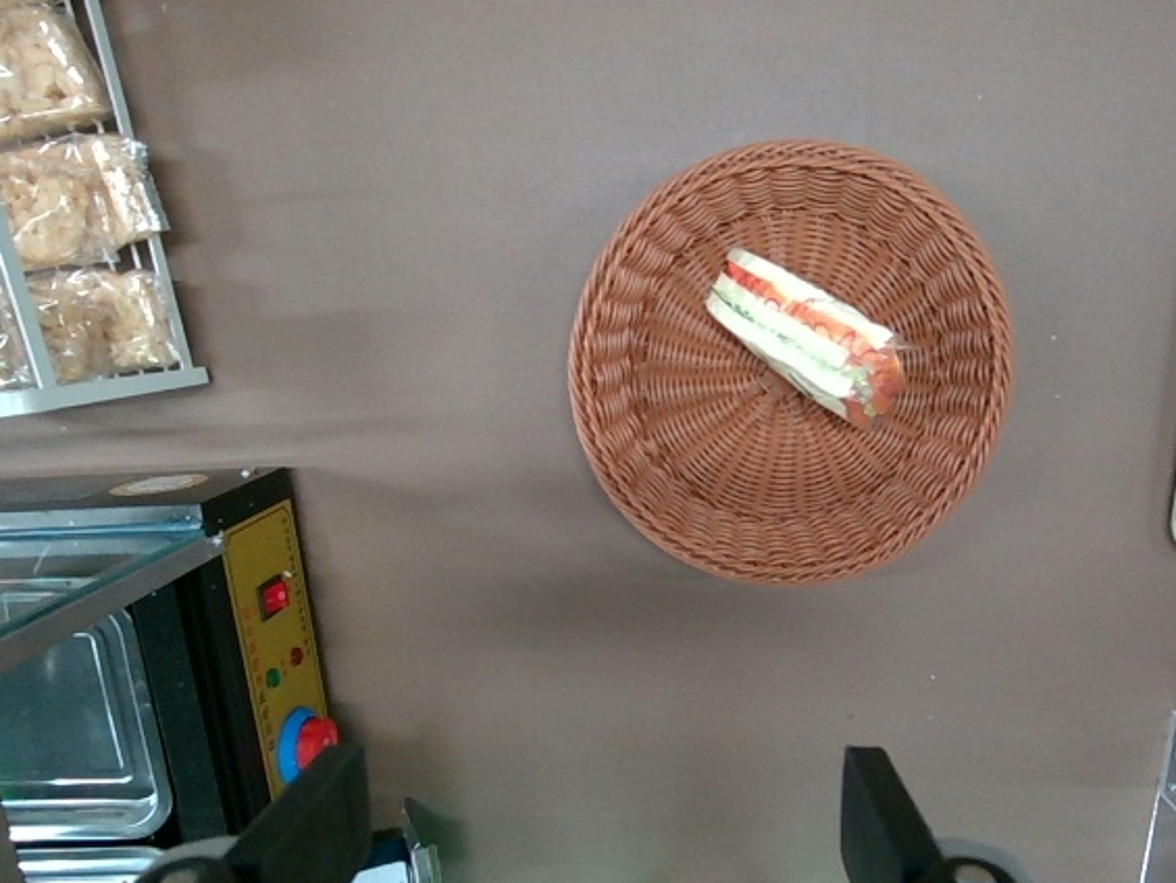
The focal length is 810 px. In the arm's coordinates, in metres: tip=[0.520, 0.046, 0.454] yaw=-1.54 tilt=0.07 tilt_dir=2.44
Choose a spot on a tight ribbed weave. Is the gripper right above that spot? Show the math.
Tight ribbed weave: at (687, 438)
Spot straight below the gripper: (680, 440)
Offset right in the picture ≈ 0.006 m
Offset up in the picture ≈ 0.002 m
Picture right, in the arm's axes = (cos(yaw), sin(yaw)) = (cos(-1.54), sin(-1.54)) = (0.031, -1.000)
Picture up, in the arm's axes = (-sin(yaw), cos(yaw)) = (1.000, 0.031)
Move = offset right × picture right + offset up × picture up = 0.006 × (0.031, -1.000) + 0.002 × (1.000, 0.031) = (0.002, -0.006) m
Target = tip + move = (0.520, 0.046) + (0.002, -0.006) = (0.522, 0.040) m
Distance to move = √(0.002² + (-0.006)²) = 0.006 m
Lined up (within 0.02 m)? 0.006 < 0.02, so yes
